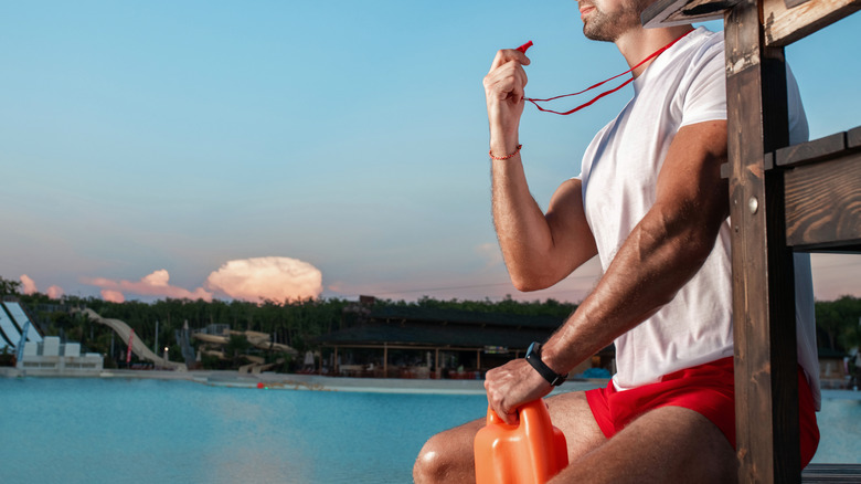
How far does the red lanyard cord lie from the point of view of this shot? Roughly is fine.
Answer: 7 ft
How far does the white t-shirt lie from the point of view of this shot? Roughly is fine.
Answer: 6 ft
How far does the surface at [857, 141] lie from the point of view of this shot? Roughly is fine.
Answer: 5 ft
